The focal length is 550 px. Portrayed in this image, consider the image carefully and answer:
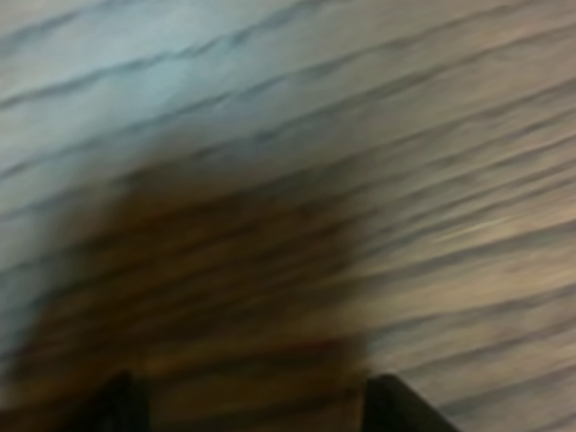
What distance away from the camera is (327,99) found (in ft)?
0.33

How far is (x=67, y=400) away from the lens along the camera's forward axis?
0.315ft

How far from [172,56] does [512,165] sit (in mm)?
67

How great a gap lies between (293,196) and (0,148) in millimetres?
51

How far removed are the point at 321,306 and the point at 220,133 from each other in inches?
1.45

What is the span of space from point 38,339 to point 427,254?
0.07 metres

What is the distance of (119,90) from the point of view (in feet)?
0.31

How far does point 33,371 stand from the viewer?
9.4 centimetres

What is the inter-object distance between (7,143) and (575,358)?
0.11 m

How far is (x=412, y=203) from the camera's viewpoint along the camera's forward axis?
104 millimetres

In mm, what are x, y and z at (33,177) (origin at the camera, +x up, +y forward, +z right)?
(7, 92, -44)

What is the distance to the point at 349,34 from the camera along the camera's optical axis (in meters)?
0.10

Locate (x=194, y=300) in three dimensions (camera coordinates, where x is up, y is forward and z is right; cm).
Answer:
(-1.5, 9.9, -1.7)

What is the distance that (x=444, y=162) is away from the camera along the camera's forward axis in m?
0.10

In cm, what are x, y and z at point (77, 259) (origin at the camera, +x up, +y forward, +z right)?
(-0.8, 9.4, -3.7)

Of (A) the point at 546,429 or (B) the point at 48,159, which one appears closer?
(B) the point at 48,159

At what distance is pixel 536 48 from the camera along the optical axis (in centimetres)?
10.7

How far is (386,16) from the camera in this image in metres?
0.10

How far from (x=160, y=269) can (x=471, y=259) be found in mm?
58
